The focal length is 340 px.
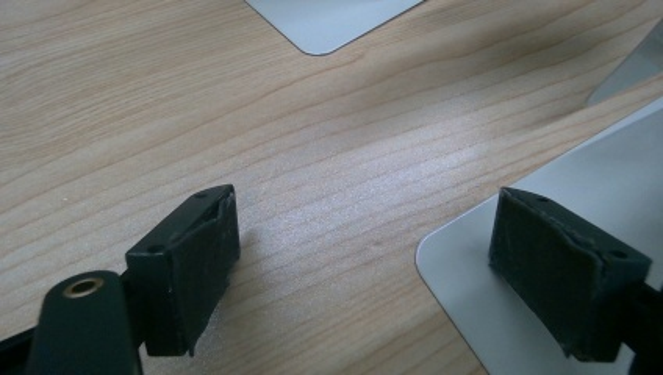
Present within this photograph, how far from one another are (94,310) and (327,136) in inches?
3.50

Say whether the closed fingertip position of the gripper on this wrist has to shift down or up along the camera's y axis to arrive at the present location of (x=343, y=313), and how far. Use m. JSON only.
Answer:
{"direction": "down", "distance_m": 0.028}

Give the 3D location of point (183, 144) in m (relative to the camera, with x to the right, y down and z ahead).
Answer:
(-0.054, -0.016, 0.123)

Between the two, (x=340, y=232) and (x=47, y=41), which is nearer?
(x=340, y=232)

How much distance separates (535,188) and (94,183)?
0.150 meters

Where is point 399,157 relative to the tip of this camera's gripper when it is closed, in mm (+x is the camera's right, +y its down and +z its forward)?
(15, -19, 8)

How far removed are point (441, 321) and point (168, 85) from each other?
0.432 feet

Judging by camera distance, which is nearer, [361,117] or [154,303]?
[154,303]

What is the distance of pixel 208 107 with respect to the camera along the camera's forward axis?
131 mm

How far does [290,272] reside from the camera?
10.2cm

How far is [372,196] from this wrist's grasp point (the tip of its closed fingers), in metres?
0.006

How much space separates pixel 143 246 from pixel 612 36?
0.669 ft

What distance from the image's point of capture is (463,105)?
0.134 metres

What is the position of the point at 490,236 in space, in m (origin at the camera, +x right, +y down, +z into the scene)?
(0.051, 0.016, 0.108)

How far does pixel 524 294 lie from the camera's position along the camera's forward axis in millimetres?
78

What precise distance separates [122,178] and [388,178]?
0.300ft

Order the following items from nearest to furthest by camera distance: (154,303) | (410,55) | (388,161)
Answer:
(154,303)
(388,161)
(410,55)

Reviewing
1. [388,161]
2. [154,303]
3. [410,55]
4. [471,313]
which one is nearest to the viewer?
[154,303]

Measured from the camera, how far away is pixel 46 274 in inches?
3.94

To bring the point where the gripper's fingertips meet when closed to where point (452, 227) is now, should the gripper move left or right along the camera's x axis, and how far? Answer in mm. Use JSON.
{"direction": "right", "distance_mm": 29}

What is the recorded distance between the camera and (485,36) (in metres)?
0.153

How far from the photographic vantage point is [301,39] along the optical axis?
15.0 cm

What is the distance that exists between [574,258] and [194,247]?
74 mm

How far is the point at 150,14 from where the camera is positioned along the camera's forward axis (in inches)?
6.16

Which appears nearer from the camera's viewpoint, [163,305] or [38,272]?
[163,305]

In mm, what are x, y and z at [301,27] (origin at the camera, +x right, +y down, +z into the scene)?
(-14, -73, 154)

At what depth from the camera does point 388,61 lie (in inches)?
5.69
